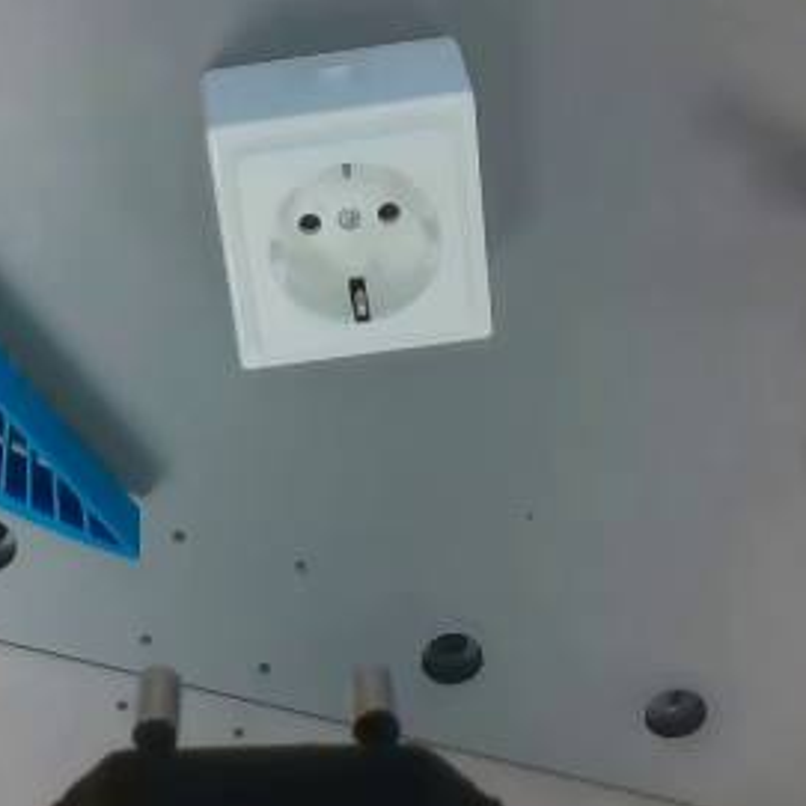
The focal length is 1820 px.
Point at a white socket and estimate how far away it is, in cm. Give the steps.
Position in the image: (346, 159)
Edges: (332, 56), (370, 351)
Size in pixels = sqrt((370 - 332)**2 + (351 - 56)**2) = 297 px
True size ~ 7.1 cm
Depth = focal length * true size / size in pixels = 1820 * 7.1 / 297 = 43.5 cm
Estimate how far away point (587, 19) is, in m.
0.44
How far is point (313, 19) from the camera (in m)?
0.44
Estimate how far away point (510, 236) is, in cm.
46.7
